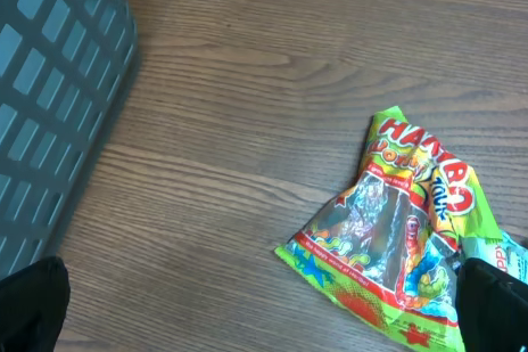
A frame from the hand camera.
### L/R offset to the candy bag @ x=373, y=251 from the tips (centimeters)? Count right as positive.
8.4

### how much further does the gripper need to advance to be level with the candy bag @ x=373, y=251
(Unit: centimeters)
13.6

### What left/right and up/down correction puts the grey basket @ x=14, y=32 dead ahead of the jaws (centimeters)? Count right and down as positive.
(-13.1, -4.2)

### Please estimate how far the grey basket @ x=14, y=32 lies ahead of the gripper tips along its pointing axis. (Unit: centimeters)
13.3

